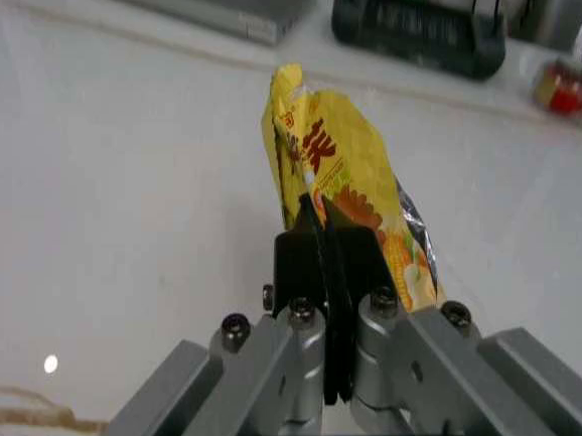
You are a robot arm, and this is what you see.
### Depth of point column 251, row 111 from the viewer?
0.308 m

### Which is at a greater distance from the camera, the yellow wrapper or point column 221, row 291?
point column 221, row 291

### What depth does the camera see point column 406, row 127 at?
0.320 m

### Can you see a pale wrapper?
no

